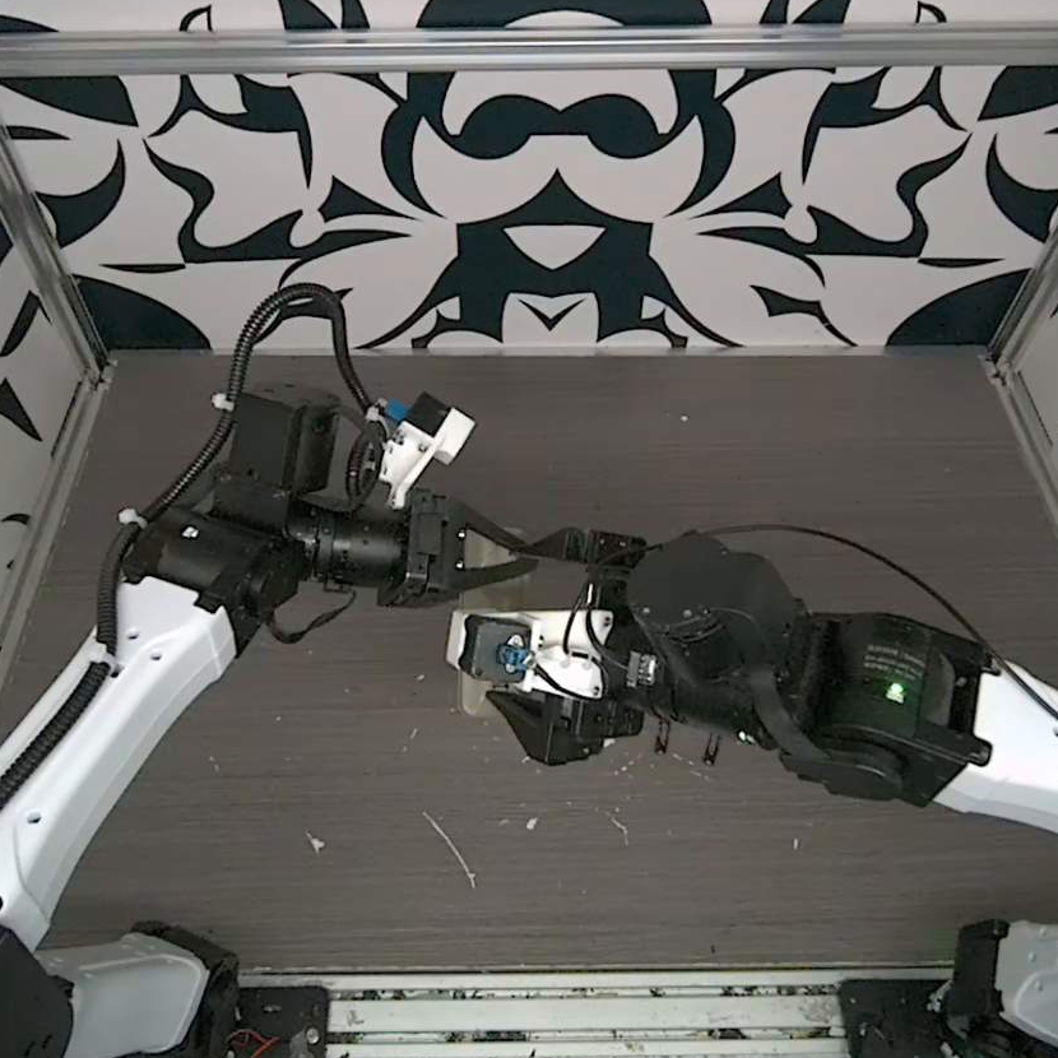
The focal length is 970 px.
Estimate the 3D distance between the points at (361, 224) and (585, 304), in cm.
29.5
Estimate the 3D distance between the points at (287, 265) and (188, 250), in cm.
11.7
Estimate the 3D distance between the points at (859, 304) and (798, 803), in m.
0.639
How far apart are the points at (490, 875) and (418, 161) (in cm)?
73.4
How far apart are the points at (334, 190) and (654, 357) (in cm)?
45.5
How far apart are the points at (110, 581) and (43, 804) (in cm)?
12.4
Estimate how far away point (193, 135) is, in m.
1.035
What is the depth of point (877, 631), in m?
0.476
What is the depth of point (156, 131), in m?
1.037
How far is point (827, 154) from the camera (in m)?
1.069
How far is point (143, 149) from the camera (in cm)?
105.2
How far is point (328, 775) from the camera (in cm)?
89.3
